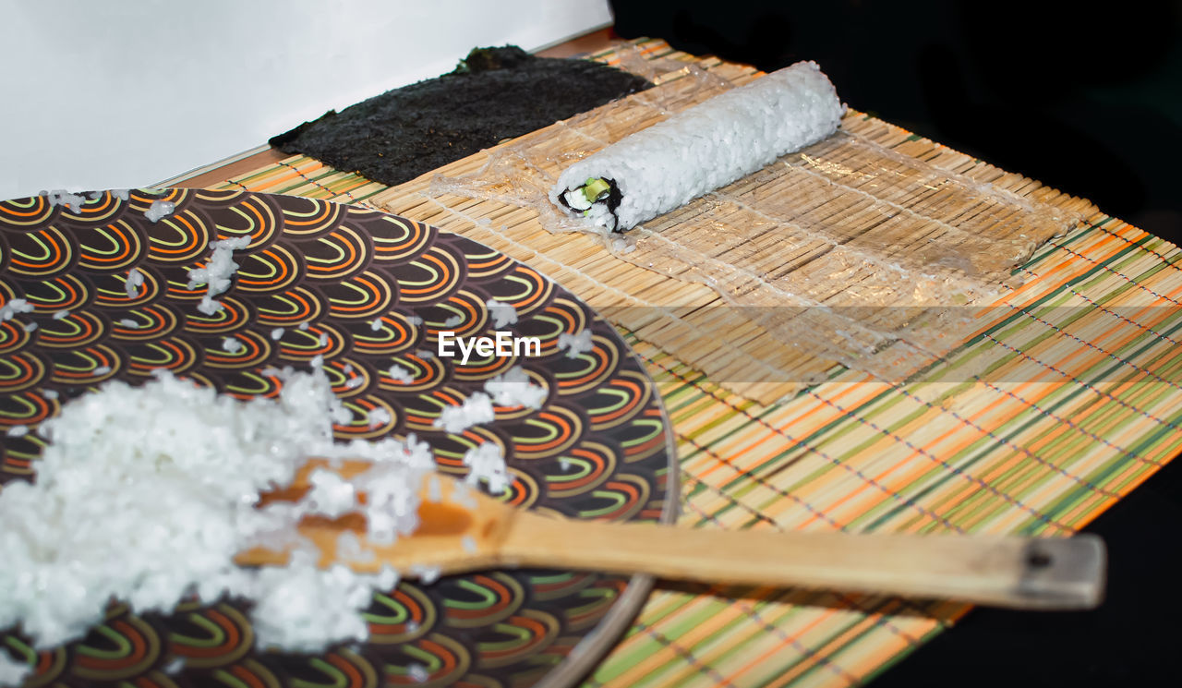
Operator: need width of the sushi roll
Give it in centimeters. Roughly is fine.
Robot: It's about 4 cm across.
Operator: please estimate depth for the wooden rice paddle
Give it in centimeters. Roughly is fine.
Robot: Somewhere near 49 cm.
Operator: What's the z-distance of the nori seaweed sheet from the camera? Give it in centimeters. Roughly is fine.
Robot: Roughly 80 cm.
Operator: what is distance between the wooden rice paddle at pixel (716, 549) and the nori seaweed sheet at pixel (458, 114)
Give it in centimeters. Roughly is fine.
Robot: They're about 36 cm apart.
